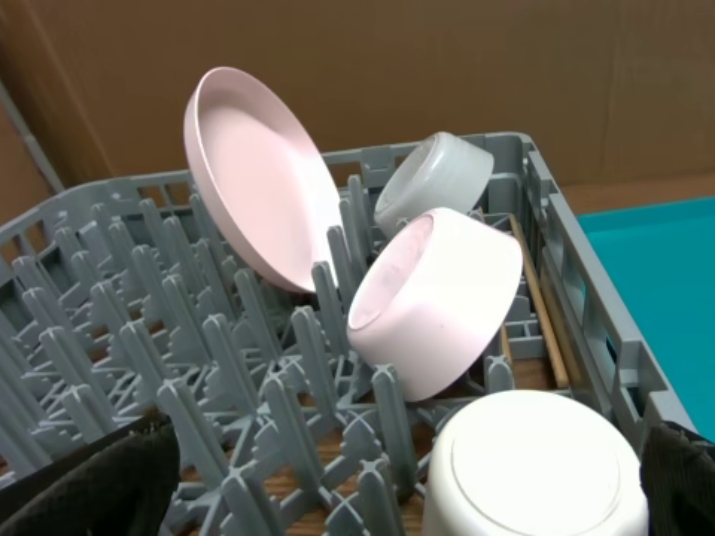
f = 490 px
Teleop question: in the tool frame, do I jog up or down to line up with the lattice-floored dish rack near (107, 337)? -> down
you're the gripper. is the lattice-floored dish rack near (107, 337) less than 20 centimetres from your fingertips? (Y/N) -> N.
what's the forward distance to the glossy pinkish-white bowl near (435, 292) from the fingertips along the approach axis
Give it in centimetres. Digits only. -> 13.8
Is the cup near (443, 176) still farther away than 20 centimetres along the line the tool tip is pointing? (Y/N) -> Y.
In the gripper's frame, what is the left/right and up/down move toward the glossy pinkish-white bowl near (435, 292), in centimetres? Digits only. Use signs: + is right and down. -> 1.2, 4.2
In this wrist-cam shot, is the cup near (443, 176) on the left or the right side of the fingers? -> right
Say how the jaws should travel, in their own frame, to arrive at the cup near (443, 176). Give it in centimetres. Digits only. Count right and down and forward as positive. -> 2.3, 2.7, 29.5
